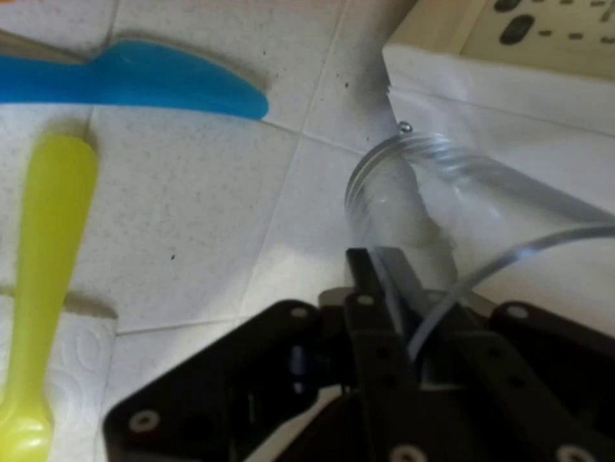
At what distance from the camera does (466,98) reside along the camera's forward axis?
22.7cm

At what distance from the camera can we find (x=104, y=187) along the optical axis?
0.562ft

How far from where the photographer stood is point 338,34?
23.4cm

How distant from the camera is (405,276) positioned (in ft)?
0.479

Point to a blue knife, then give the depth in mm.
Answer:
(162, 79), 167 mm

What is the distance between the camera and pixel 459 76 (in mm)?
219

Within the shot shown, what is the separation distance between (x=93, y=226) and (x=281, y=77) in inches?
4.19

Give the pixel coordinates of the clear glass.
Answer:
(489,192)

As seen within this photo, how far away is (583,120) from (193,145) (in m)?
0.160

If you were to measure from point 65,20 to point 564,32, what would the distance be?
0.616ft

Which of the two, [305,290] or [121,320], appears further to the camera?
[305,290]

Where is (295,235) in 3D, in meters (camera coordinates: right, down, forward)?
(-0.008, 0.002, 0.274)

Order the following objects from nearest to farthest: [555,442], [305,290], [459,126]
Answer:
[555,442] < [459,126] < [305,290]

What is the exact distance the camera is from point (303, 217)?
0.896 feet

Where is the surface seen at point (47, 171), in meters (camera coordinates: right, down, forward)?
(-0.085, -0.019, 0.150)

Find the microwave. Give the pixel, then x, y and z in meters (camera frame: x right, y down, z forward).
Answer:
[450,70], at (0.065, -0.074, 0.220)

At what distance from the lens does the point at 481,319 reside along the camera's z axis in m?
0.128

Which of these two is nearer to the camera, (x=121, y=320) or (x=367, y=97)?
(x=121, y=320)

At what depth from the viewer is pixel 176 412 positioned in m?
0.085

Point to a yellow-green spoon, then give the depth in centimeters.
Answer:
(46, 244), 15.7 centimeters

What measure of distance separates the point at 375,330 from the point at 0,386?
14.6cm
